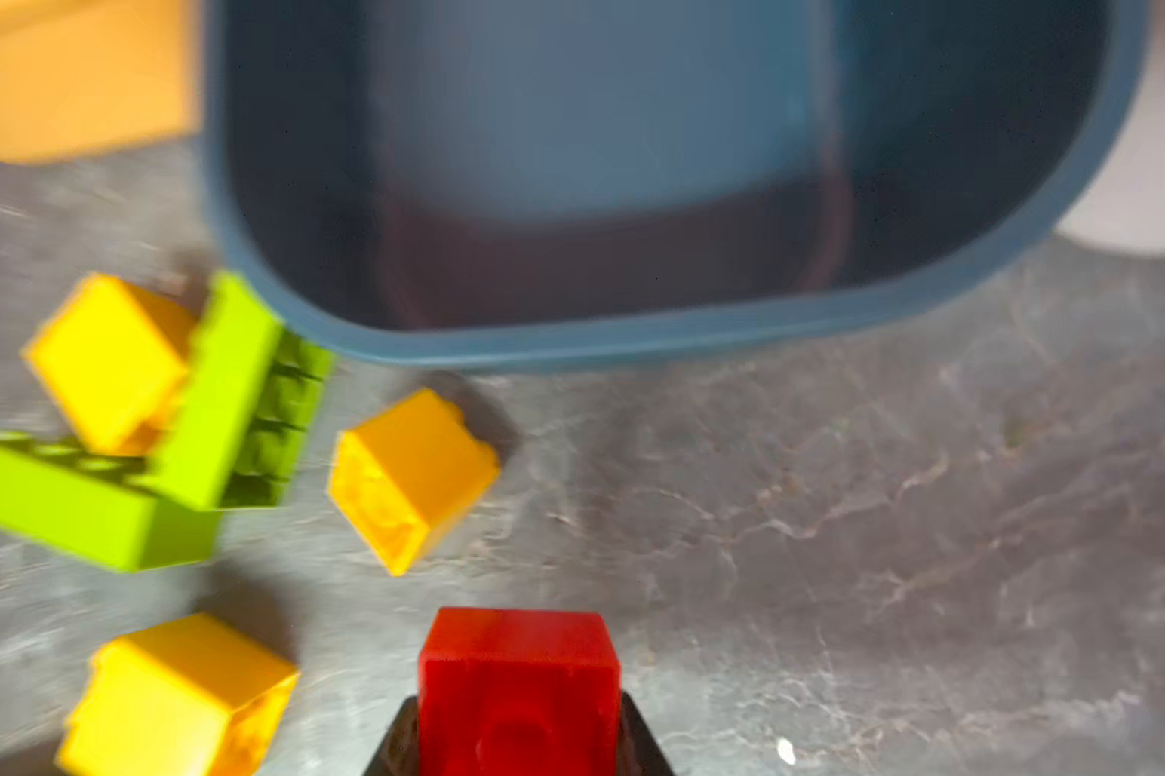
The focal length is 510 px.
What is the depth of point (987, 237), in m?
0.08
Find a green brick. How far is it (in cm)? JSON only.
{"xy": [75, 500], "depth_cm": 13.9}
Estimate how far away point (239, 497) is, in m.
0.15
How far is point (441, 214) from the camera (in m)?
0.16
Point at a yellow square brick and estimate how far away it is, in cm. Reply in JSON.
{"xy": [176, 717], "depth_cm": 12.8}
